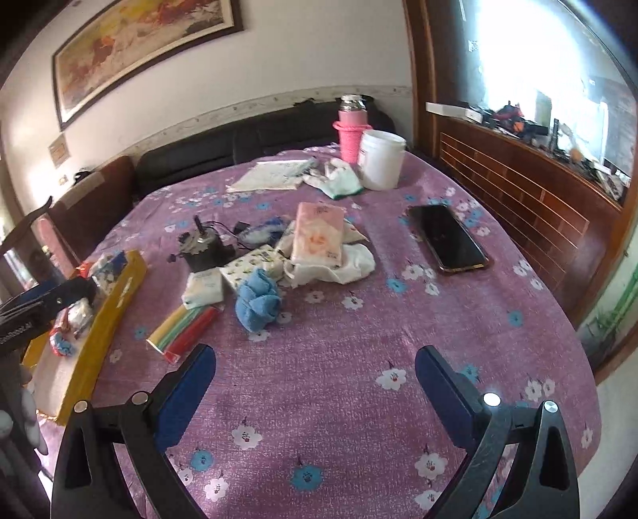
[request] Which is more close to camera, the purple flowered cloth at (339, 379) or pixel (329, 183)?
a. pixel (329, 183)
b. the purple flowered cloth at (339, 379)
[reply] b. the purple flowered cloth at (339, 379)
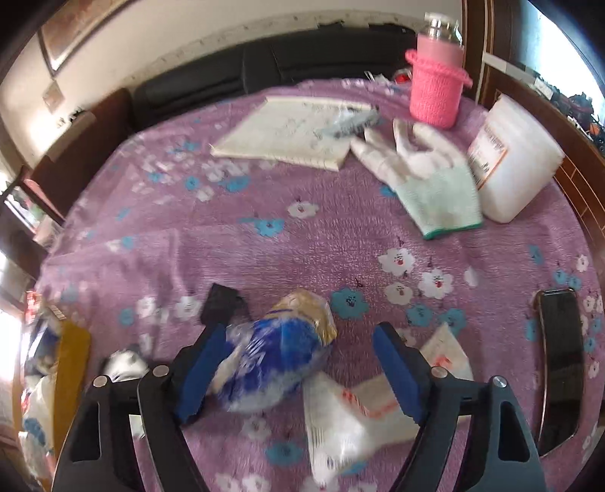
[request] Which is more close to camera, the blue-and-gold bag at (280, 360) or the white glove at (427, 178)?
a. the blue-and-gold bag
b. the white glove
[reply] a. the blue-and-gold bag
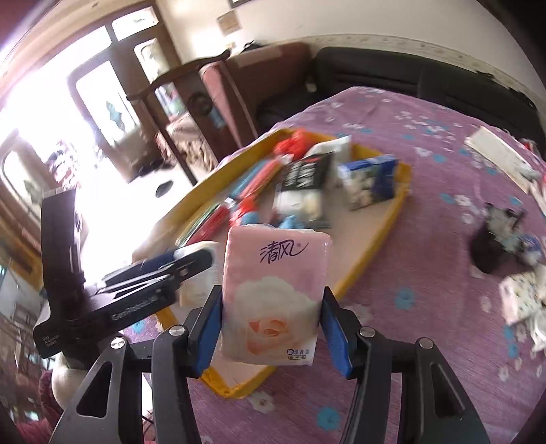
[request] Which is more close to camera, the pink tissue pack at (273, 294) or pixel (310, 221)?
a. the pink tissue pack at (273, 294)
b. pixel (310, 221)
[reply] a. the pink tissue pack at (273, 294)
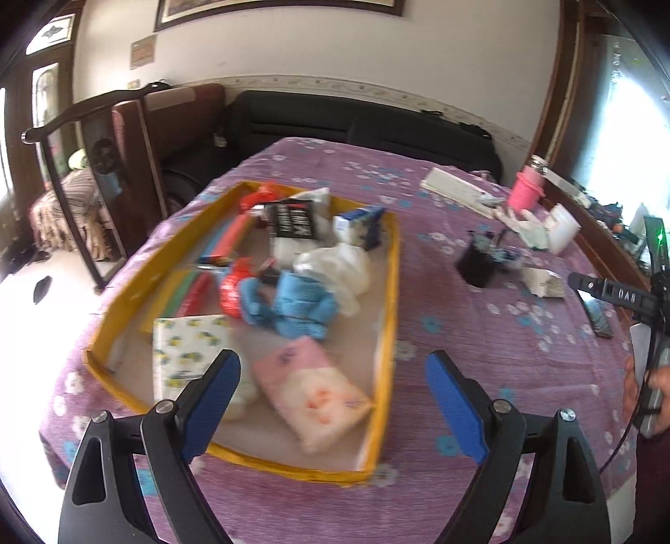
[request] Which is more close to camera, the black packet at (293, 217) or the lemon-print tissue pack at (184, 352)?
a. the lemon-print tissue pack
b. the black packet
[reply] a. the lemon-print tissue pack
